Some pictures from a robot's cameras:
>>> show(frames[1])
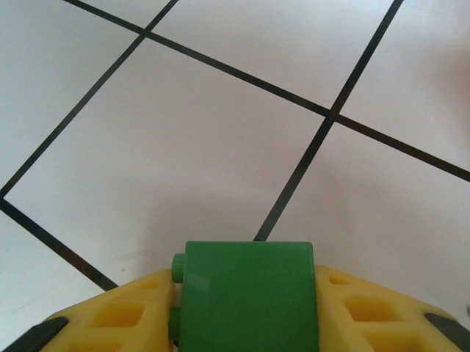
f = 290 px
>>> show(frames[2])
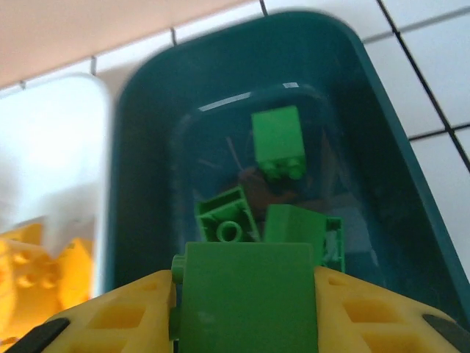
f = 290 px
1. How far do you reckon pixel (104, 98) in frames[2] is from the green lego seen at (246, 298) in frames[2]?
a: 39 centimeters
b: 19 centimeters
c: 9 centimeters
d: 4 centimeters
b
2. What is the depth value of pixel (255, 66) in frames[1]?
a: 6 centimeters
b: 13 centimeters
b
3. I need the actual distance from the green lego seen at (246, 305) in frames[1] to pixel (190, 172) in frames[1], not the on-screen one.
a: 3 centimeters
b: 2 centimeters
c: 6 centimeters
c
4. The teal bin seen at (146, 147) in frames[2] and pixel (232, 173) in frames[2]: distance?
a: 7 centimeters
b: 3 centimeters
a
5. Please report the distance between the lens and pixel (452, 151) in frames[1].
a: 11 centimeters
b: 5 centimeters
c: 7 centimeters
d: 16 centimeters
a
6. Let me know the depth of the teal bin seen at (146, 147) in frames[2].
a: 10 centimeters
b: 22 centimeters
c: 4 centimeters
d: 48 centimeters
b
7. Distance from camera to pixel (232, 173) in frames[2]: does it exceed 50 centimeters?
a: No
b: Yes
a
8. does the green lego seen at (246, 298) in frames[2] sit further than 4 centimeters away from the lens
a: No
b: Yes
b
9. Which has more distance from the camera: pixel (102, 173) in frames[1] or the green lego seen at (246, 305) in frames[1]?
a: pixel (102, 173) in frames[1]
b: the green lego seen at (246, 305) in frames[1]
a
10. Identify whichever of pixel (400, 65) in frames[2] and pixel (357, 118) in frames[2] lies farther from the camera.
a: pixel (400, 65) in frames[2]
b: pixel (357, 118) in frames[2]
a
